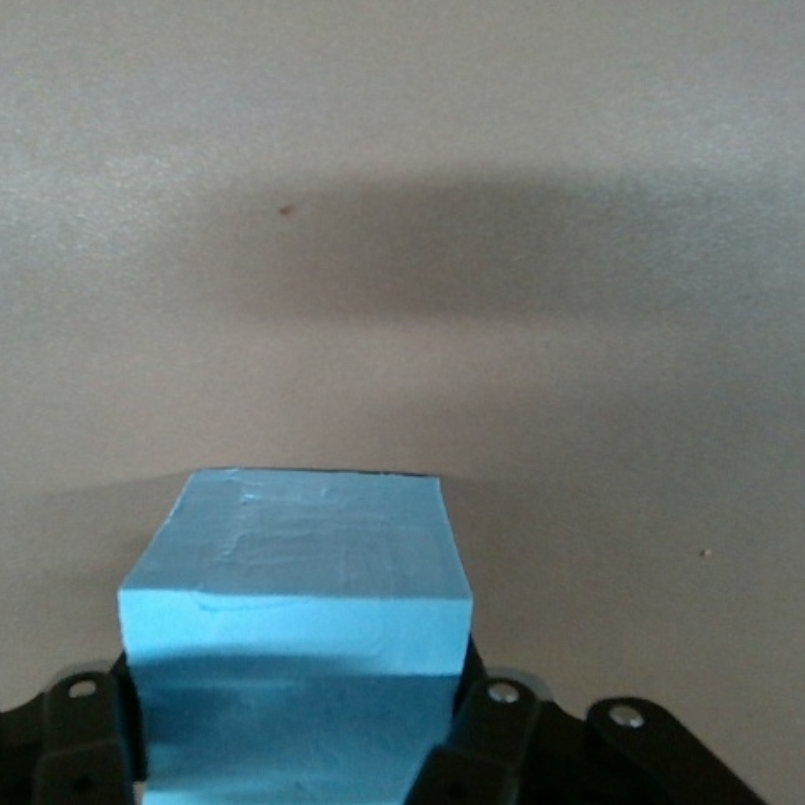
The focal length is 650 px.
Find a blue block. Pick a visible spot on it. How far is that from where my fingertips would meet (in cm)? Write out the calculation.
Where the fingertips would meet: at (309, 655), depth ≈ 16.4 cm
Blue block: at (296, 607), depth ≈ 11.3 cm
Ahead = object depth − fingertip depth = 11.3 − 16.4 = -5.1 cm
Right of the fingertips ≈ 0.1 cm
Down from the fingertips ≈ -2.8 cm
Total distance = √(ahead² + right² + down²) = √((-5.1)² + 0.1² + (-2.8)²) = 5.8 cm
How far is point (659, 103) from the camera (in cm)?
14.4
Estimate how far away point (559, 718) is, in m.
0.115
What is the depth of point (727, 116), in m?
0.145
